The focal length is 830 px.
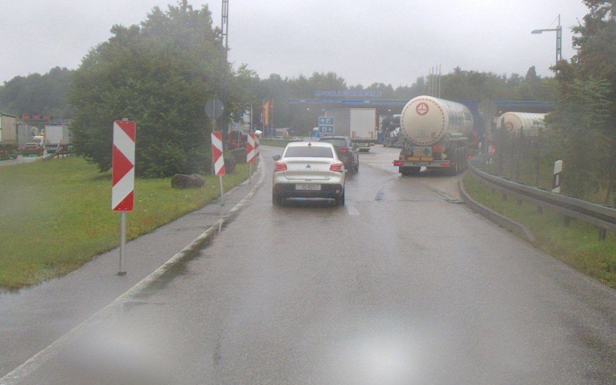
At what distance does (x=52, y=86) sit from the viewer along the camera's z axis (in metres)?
9.51

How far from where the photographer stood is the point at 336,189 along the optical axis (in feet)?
63.5

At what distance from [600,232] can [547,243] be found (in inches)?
39.7

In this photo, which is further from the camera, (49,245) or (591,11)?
(591,11)

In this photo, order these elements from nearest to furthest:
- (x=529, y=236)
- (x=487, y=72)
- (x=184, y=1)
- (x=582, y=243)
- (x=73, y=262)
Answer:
(x=73, y=262), (x=582, y=243), (x=529, y=236), (x=487, y=72), (x=184, y=1)

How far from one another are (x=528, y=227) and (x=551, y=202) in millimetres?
590

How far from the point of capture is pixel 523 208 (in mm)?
17300

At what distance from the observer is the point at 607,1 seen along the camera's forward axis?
25324mm

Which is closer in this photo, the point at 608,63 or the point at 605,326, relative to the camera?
the point at 605,326

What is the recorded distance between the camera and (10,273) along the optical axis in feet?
30.8

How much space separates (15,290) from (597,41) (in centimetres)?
1903

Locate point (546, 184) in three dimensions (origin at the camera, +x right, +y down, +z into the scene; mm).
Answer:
(4187, -133, 14393)

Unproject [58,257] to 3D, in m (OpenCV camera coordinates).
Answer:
(-3.17, 0.77, 10.97)

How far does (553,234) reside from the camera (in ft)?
45.0

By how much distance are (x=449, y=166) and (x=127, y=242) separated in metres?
23.5

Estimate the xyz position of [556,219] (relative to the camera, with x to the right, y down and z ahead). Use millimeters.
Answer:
(4537, 481, 15021)

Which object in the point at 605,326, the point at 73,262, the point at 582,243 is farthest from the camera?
the point at 582,243

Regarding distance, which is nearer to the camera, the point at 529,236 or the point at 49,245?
the point at 49,245

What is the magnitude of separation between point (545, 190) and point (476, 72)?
18.6 meters

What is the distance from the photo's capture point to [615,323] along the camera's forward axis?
7.41 metres

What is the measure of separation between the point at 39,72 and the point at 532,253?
7.18 meters

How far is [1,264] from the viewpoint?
10.1 meters

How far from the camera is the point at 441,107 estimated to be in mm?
34542
